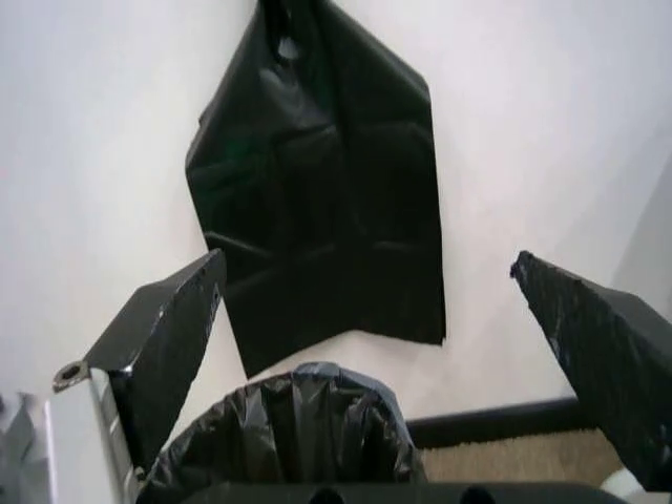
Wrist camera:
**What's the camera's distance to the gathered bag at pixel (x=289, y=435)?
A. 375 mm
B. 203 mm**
A

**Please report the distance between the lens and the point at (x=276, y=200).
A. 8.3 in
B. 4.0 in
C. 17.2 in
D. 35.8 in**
C

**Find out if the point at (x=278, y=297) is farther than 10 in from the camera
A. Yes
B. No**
A

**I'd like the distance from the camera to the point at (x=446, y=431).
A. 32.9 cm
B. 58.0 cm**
B

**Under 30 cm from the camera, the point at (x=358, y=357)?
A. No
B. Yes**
A

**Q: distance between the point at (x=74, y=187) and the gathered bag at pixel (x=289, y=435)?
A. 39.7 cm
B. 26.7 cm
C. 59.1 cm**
A

